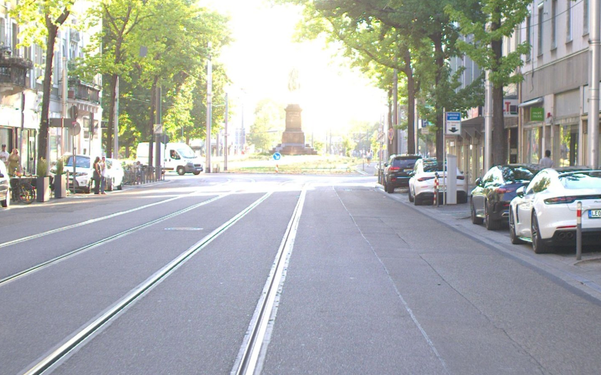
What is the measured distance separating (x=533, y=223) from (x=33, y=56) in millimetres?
42317

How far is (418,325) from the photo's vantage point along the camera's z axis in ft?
42.3

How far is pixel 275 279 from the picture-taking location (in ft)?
57.6

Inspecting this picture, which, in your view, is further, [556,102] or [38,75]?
[38,75]

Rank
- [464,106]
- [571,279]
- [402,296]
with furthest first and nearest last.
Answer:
[464,106]
[571,279]
[402,296]

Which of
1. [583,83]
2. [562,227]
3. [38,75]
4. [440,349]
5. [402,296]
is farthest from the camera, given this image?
[38,75]

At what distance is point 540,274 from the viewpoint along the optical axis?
19.2m

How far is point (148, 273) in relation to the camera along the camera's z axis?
18.0 metres

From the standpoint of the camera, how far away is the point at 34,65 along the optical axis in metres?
66.4

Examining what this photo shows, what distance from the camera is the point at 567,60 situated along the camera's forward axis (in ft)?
175

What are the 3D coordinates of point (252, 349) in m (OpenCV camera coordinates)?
(-0.38, 1.26, 11.30)

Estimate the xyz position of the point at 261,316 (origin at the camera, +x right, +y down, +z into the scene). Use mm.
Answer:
(-363, 1205, 13543)

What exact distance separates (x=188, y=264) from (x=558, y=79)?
124ft

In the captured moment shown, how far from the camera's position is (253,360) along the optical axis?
426 inches

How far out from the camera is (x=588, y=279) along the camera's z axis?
18450mm

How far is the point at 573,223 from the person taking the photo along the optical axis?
73.8ft

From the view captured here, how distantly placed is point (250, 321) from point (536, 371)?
351 centimetres

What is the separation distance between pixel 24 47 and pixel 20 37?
0.61 meters

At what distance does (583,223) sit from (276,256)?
492 centimetres

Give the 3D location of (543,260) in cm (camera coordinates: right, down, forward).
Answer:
(369, 110, 2180)

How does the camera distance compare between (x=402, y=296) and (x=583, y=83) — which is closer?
(x=402, y=296)

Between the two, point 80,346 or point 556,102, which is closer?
point 80,346

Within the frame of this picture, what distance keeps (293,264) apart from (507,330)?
780 cm
